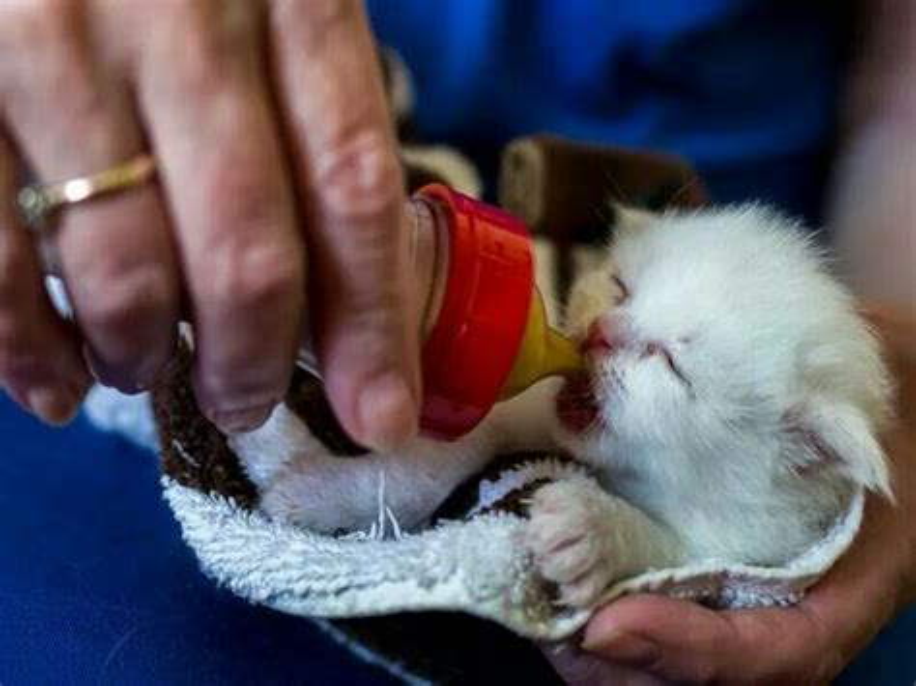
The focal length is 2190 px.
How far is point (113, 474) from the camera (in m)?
0.439
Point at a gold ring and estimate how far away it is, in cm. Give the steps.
Location: (80, 190)
Edge pixels: (22, 211), (155, 165)
Size in the image = sqrt((155 - 22)^2 + (211 - 165)^2) = 141 px
Physical size: about 2.0 cm
Distance = focal length * physical size / size in the image = 2190 * 2.0 / 141 = 31.1 cm
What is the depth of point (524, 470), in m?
0.393
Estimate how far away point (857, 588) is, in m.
0.405
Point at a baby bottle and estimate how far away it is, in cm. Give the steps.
Location: (476, 312)
Edge pixels: (460, 194), (486, 414)
Size in the image = sqrt((486 - 460)^2 + (414 - 194)^2) = 222 px
Physical size: about 3.6 cm
Distance = focal length * physical size / size in the image = 2190 * 3.6 / 222 = 35.5 cm
